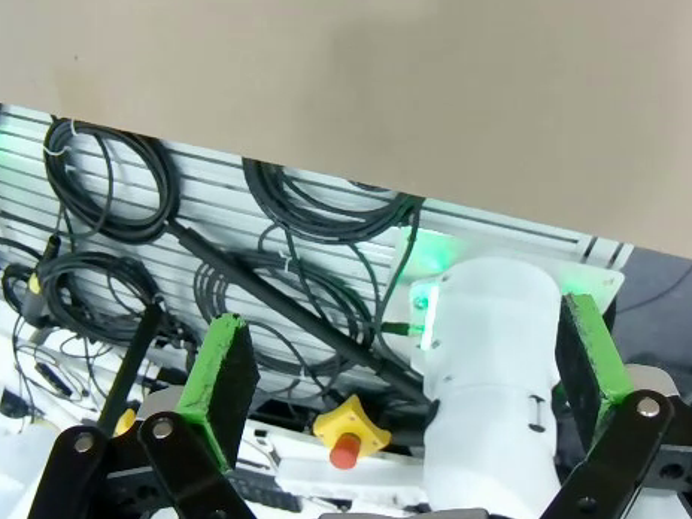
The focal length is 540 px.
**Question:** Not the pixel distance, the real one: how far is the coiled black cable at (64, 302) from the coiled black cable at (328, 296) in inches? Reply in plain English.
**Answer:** About 17 inches apart.

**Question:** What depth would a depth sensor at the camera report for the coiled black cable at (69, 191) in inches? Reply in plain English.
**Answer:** Its depth is about 23 inches.

